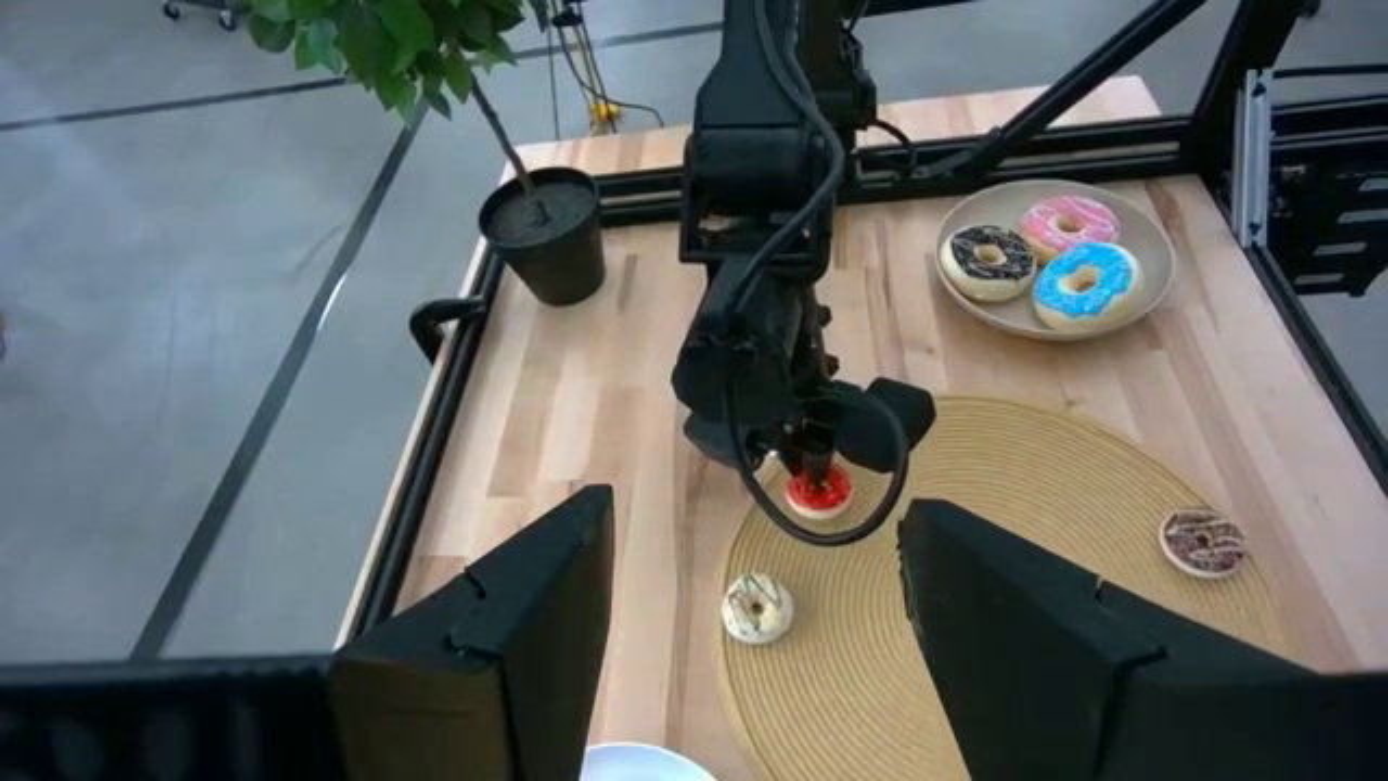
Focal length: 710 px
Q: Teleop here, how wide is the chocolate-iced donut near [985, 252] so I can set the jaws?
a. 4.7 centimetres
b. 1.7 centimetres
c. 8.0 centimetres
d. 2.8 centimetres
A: c
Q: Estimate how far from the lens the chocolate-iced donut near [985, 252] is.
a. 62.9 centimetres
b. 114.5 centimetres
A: a
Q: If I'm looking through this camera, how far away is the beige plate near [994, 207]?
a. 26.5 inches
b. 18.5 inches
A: a
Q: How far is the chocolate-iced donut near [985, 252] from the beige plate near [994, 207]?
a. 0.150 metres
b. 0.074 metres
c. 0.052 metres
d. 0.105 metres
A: b
